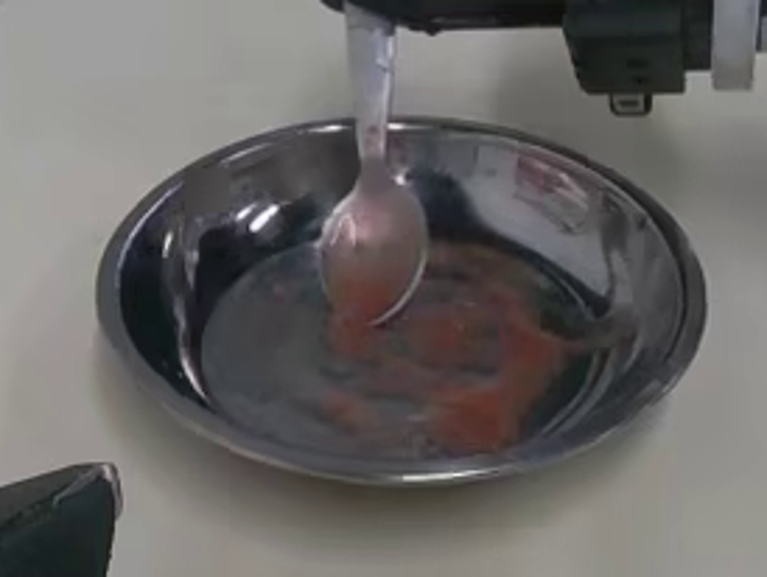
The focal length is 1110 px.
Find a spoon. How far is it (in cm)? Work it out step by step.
Position in the image: (373, 236)
Endpoints: (373, 15), (373, 323)
Size in the image = 323 - 15 = 308 px
True size: about 8.1 cm
Distance from the camera = focal length * true size / size in the image = 1110 * 8.1 / 308 = 29.2 cm
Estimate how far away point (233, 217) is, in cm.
28.2
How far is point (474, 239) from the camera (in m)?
0.292
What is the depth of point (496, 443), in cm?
24.4
